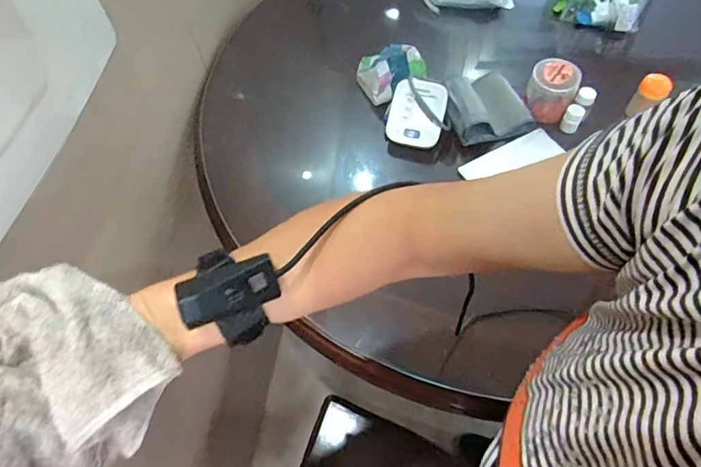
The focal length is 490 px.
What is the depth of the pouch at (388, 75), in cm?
100.3
